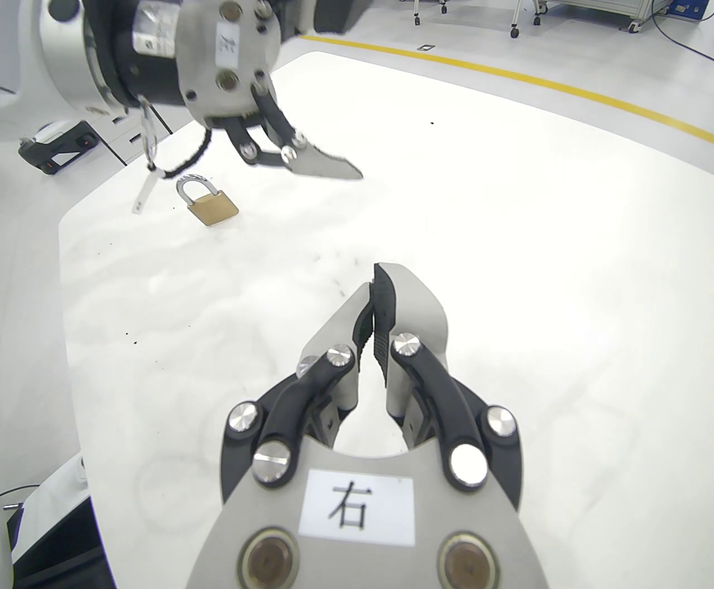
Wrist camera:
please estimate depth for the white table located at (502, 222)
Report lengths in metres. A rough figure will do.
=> 0.22 m
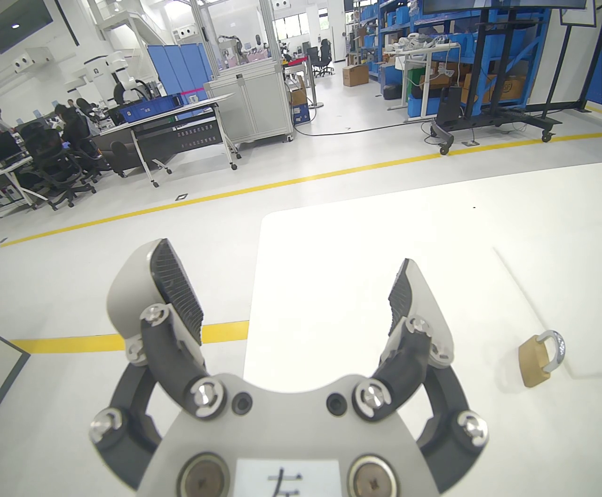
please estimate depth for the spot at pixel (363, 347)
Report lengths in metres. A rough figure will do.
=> 0.27 m
